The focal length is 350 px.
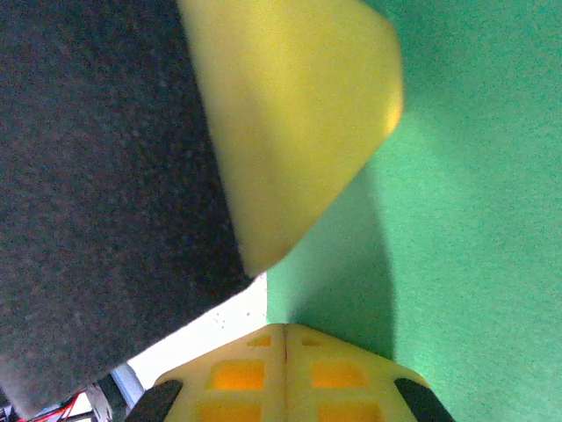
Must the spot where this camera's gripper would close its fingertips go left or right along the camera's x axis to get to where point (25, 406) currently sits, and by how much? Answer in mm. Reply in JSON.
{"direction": "left", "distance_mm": 32}

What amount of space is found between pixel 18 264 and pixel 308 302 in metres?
0.065

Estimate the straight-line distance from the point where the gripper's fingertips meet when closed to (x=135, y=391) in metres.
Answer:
0.197

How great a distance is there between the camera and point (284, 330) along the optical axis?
0.279ft

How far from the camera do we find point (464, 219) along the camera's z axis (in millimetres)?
55

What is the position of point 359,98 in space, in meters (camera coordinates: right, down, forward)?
(0.010, -0.015, 0.044)

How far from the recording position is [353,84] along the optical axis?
0.141ft

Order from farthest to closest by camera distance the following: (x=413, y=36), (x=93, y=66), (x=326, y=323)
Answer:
(x=326, y=323)
(x=413, y=36)
(x=93, y=66)

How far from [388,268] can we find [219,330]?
0.079 metres

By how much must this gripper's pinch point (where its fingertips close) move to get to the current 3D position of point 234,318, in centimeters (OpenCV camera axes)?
(-1.8, 0.0, 2.3)

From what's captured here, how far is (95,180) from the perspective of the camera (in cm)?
3.3

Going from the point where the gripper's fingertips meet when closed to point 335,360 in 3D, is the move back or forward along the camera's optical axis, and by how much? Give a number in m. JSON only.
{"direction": "back", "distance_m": 0.022}

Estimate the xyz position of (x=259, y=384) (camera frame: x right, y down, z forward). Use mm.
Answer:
(-5, 36, 72)

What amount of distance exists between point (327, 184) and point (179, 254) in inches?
0.75

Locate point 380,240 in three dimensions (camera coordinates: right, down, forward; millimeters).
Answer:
(19, 5, 68)

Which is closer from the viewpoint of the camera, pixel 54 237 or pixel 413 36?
pixel 54 237

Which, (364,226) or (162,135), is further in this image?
(364,226)

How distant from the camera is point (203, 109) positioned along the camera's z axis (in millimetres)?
31

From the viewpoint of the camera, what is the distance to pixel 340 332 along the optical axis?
0.081 metres

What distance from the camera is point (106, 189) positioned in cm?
3.3

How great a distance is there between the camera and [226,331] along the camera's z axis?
121mm

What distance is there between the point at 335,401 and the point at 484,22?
0.063m

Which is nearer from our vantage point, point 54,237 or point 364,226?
point 54,237

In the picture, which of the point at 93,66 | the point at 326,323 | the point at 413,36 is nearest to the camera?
the point at 93,66

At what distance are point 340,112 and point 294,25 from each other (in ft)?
0.038

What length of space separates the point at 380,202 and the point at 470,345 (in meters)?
0.029

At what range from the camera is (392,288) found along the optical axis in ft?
0.224
